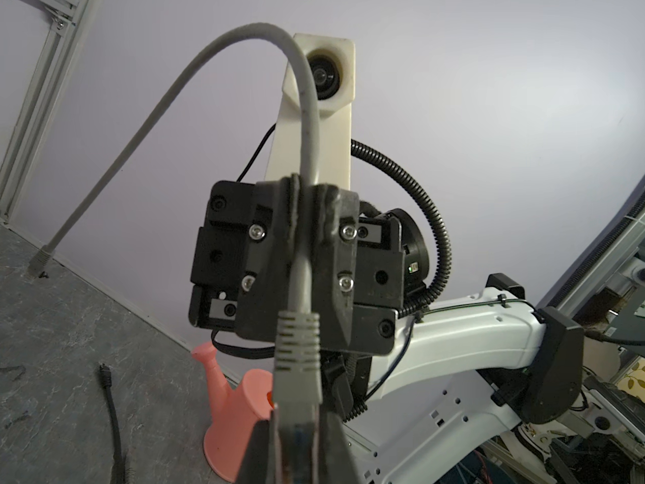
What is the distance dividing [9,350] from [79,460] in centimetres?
17.9

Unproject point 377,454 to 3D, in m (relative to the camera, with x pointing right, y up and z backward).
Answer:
(0.065, -0.240, -0.424)

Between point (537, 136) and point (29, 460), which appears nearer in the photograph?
point (29, 460)

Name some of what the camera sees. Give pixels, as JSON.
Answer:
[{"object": "thick grey cable", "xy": [307, 126]}]

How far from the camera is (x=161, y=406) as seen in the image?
0.506 meters

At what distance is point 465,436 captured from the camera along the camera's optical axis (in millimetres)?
387

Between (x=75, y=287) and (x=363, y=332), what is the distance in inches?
25.24

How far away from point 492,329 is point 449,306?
0.129ft

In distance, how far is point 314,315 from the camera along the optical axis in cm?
9.4

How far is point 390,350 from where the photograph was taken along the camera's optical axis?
155 mm

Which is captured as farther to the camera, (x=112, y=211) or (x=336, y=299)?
(x=112, y=211)

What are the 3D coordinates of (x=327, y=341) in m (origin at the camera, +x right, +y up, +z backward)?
(0.001, -0.034, -0.128)

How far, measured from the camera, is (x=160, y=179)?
662mm

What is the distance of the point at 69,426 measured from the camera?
398 millimetres

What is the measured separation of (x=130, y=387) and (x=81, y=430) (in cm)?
9.4

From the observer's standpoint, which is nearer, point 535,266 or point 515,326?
point 515,326

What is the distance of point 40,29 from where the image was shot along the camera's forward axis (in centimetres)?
56.0

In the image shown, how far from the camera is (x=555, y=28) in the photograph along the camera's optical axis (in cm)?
62.0
